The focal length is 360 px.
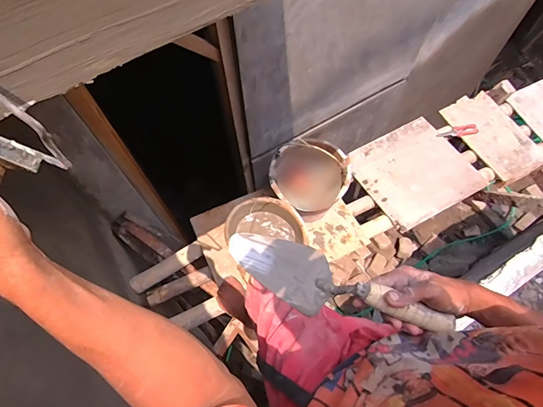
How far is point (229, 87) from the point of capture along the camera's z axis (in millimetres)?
1252

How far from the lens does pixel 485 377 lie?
0.925 ft

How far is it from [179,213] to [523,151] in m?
1.712

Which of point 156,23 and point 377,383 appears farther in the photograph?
point 377,383

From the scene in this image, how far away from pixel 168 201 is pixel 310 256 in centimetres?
178.1

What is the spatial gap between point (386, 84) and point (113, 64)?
1694 mm

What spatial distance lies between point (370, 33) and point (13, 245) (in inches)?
55.57

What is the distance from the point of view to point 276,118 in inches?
59.51

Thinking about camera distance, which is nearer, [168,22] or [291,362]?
[168,22]

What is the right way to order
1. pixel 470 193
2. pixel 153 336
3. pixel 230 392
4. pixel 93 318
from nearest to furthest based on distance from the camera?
pixel 93 318 < pixel 153 336 < pixel 230 392 < pixel 470 193

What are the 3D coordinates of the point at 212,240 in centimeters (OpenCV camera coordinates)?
(-21.8, 13.8, 131.6)

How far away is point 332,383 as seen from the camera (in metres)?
0.479

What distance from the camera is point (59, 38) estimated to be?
0.964ft

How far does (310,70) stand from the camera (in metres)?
1.372

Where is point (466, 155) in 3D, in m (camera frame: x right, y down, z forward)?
(0.821, -0.203, 1.537)

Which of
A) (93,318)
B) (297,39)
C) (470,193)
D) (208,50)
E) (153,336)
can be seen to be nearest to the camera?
(93,318)

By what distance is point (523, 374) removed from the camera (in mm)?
260

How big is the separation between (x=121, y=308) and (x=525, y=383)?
30.9cm

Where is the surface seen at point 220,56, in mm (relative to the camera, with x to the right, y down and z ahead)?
(-159, -452, 1116)

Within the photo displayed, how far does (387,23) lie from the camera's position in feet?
4.524

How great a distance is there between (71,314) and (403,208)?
1.292 metres

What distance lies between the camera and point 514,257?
154.3 centimetres

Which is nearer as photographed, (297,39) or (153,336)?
(153,336)
